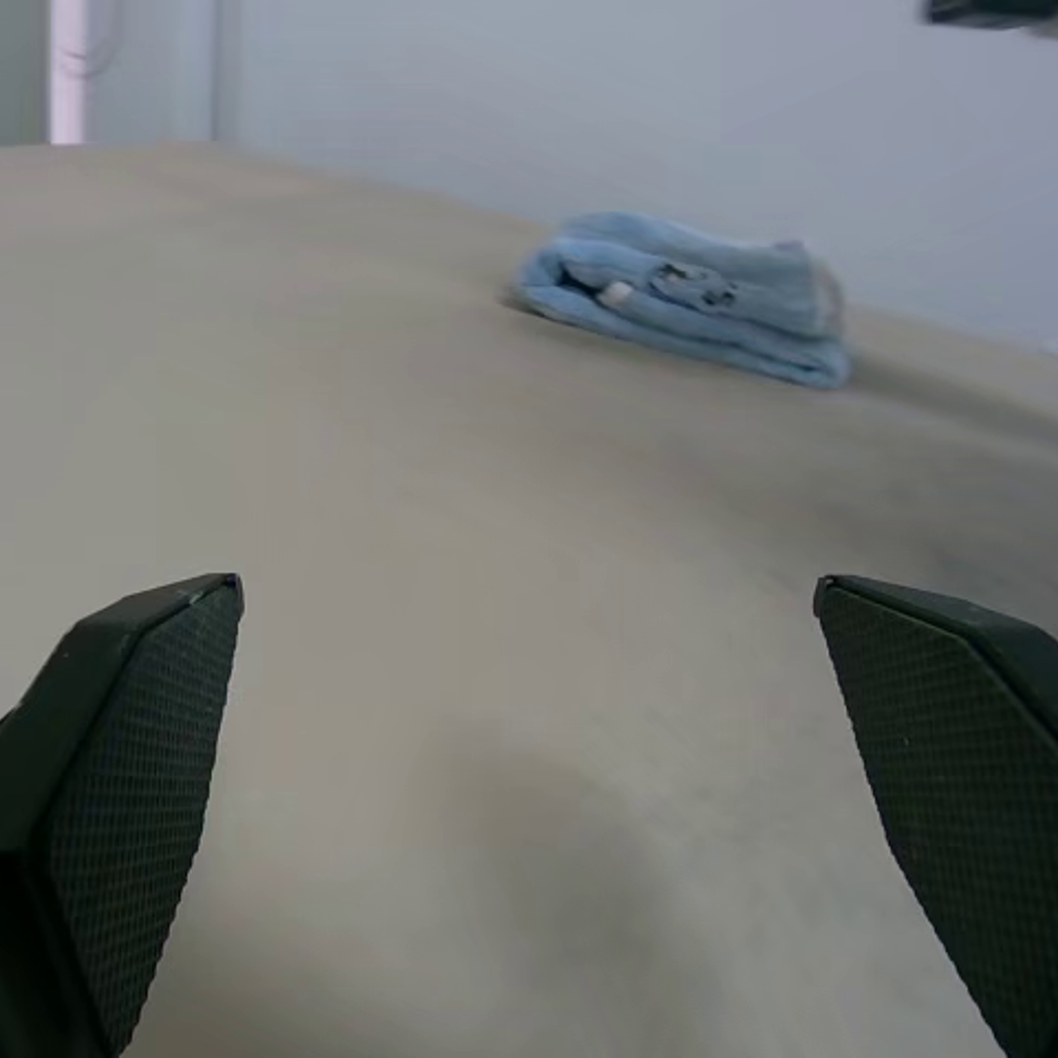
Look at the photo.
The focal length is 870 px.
**Edge to edge, how wide is the towel seen at 682,298?**
0.065 metres

**At what distance from the camera does the towel seen at 682,298 appear?**
0.468 metres

**Give the true size of the towel seen at 682,298 along its longest axis.**
0.167 metres

